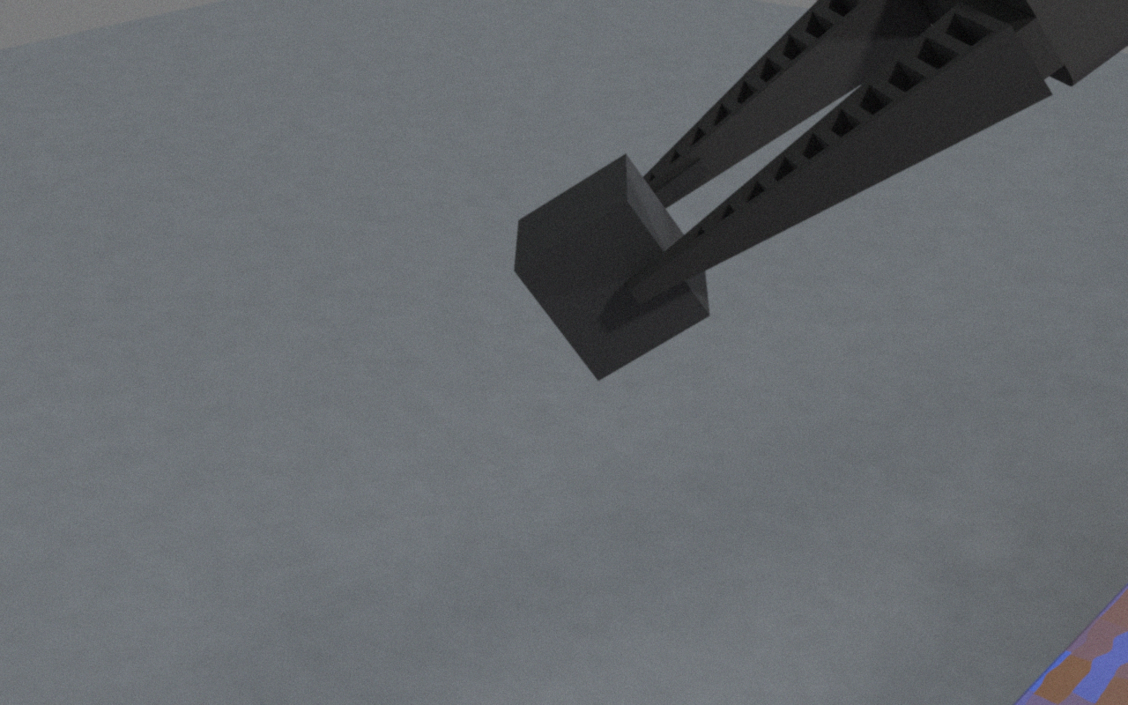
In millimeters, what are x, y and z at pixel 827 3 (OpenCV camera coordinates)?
(64, -85, 480)

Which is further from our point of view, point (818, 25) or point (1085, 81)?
point (1085, 81)

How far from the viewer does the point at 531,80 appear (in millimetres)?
5352

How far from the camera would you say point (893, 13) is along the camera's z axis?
1.514 feet

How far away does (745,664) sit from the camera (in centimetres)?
247.8

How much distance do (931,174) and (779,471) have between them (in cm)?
171.3

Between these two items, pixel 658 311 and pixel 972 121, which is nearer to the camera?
pixel 972 121

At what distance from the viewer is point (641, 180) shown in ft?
1.48

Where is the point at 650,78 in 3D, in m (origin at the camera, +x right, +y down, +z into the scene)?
(0.237, -0.747, 5.385)

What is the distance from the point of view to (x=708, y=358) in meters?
3.45

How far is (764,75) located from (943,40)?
2.74 inches

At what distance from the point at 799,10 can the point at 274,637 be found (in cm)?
416.7

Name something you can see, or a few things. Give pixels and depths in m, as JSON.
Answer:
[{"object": "block", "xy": [597, 263], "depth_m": 0.434}]

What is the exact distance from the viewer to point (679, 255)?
1.392 ft

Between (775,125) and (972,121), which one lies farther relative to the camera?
(775,125)

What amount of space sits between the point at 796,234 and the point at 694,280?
3.70 m

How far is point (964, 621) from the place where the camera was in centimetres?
258.5

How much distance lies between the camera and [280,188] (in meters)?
4.39
